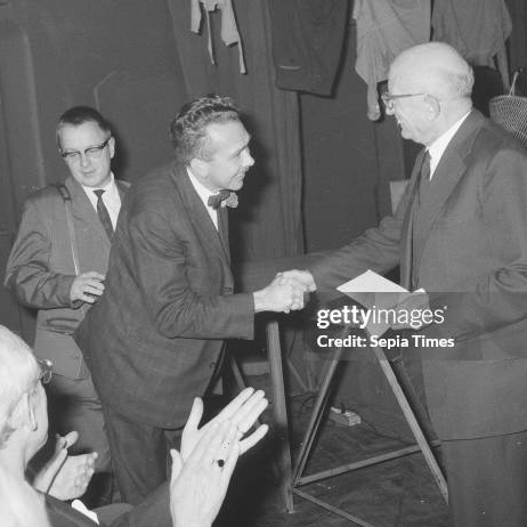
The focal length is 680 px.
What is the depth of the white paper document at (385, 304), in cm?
243.4
